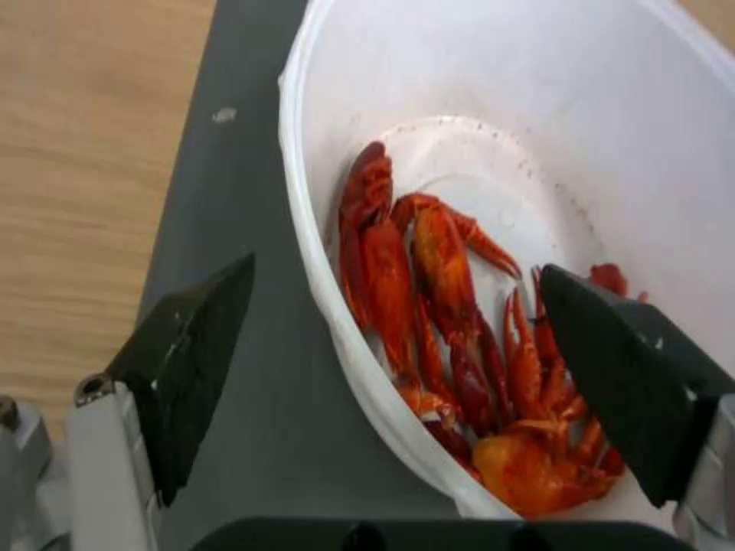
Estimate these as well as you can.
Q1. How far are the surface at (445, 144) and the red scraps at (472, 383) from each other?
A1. 0.130 metres

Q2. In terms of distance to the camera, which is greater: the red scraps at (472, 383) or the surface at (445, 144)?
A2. The surface at (445, 144)

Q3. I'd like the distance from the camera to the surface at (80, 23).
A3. 0.263 metres

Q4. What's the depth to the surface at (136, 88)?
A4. 0.253 metres

